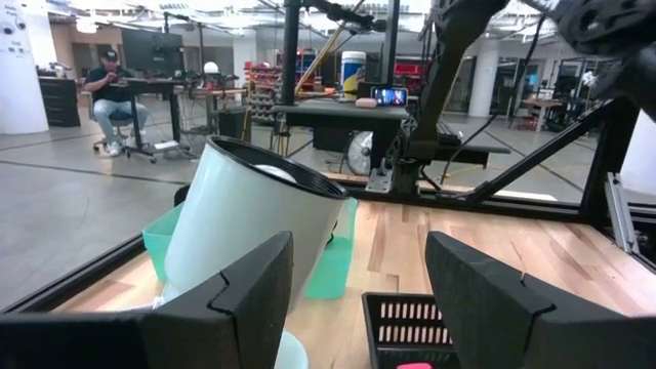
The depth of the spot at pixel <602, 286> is 48 cm.
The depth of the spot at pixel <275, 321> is 8 cm.
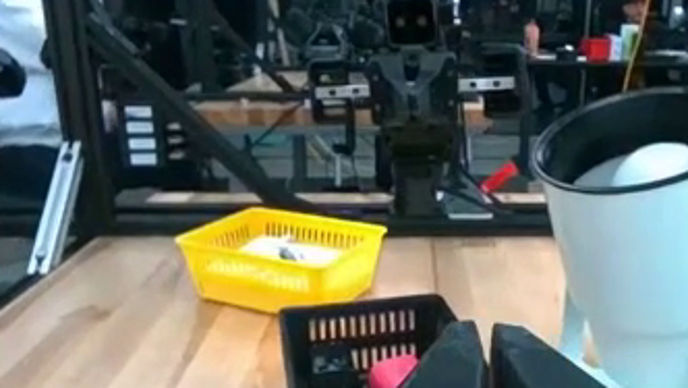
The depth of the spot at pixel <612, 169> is 36 cm.
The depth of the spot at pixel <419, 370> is 8 cm.
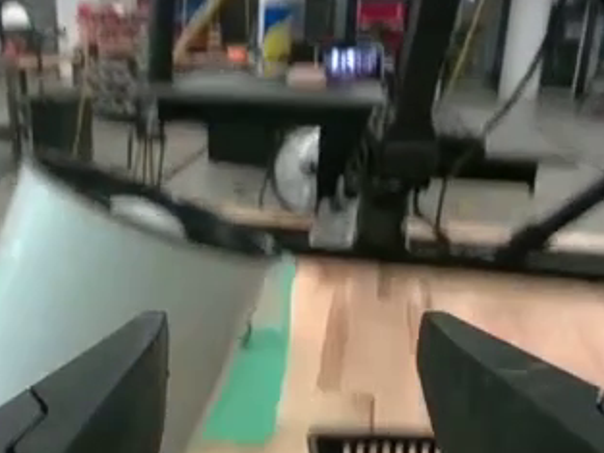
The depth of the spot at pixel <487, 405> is 8 cm.
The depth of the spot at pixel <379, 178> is 70 cm.
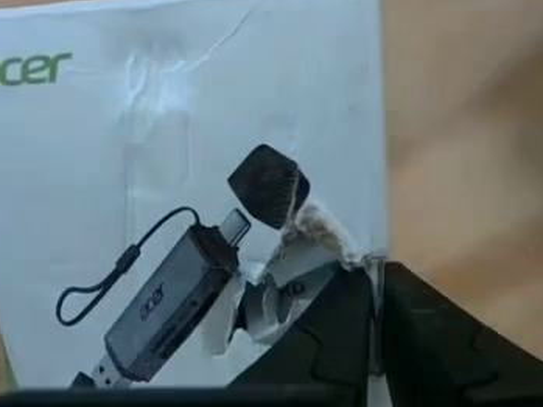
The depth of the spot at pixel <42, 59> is 12 cm.
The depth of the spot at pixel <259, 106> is 11 cm.
